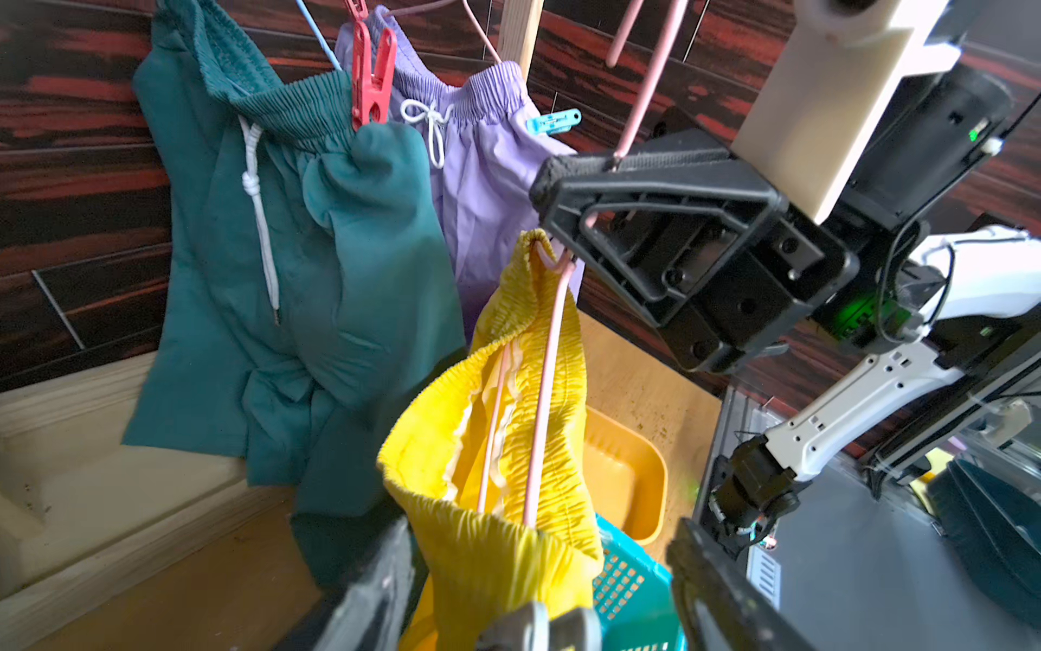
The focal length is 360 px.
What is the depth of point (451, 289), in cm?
25.3
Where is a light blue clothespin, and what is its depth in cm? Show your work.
Location: (554, 123)
Endpoints: (527, 128), (581, 118)
Span in pixels = sqrt((581 - 527)^2 + (128 - 118)^2) = 55 px
Real span: about 5.4 cm
Distance = focal length * real span / span in pixels = 360 * 5.4 / 55 = 35.3 cm
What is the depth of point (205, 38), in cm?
27.9
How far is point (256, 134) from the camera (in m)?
0.269
